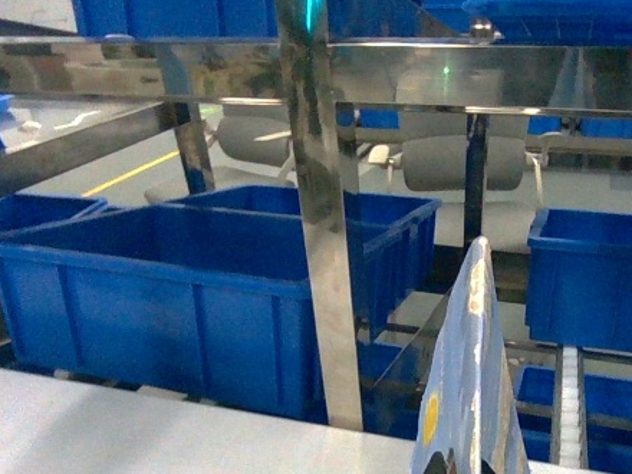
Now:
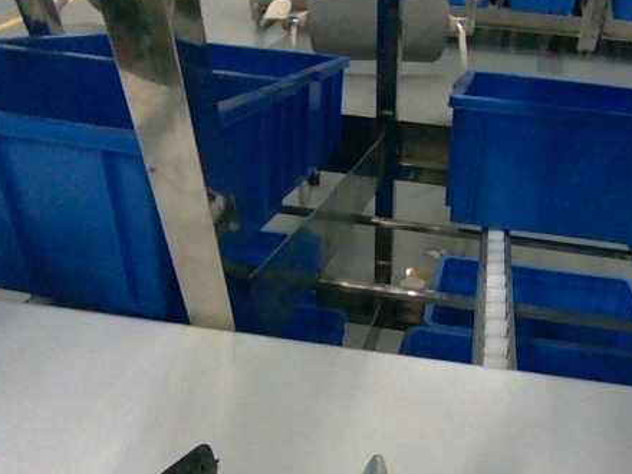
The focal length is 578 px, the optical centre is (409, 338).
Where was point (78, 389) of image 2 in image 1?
[251, 472]
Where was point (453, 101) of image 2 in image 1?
[531, 241]
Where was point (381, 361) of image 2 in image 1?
hidden
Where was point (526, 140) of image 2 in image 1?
[595, 272]
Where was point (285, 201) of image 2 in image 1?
[388, 320]
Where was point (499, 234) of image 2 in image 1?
[572, 351]
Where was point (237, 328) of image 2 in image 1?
[365, 429]
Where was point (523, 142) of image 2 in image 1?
[592, 274]
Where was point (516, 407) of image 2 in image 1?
out of view
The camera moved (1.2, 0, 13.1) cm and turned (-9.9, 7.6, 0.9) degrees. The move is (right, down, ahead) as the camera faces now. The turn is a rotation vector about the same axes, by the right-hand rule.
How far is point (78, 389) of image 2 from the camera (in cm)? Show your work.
Same point in image 1: (251, 472)
Lens distortion: small
With the camera's turn undone = (251, 472) rotated by (9.9, -7.6, -0.9) degrees = (172, 377)
Parallax in x = 172 − 78 = 94 px
Pixels from centre = 172 − 409 = -237 px
Depth = (focal length × move right − pixels from centre × move ahead) / parallax = (578 × 1.2 − (-237) × 13.1) / 94 = (693.6 − (-3104.7)) / 94 = 3798.3 / 94 = 40.4 cm
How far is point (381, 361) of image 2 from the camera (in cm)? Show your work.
Same point in image 1: hidden, so can't triangulate
Estimated depth ≈ 42.7 cm
